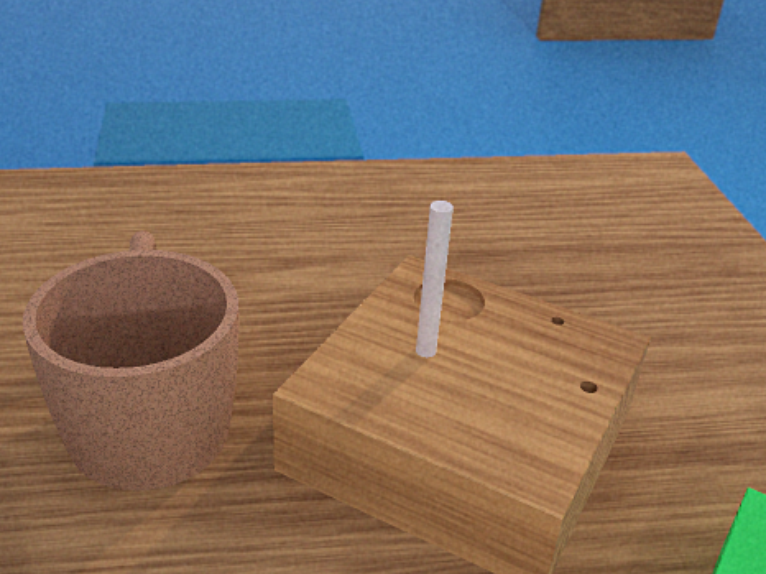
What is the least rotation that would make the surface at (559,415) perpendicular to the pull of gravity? 0 deg
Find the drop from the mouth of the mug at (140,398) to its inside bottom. 5.6cm
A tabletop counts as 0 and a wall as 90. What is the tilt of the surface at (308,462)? 90 deg
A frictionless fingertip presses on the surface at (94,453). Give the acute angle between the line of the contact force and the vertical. 82 deg
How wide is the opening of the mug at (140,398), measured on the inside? 6.8cm
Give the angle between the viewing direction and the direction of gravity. 54 deg
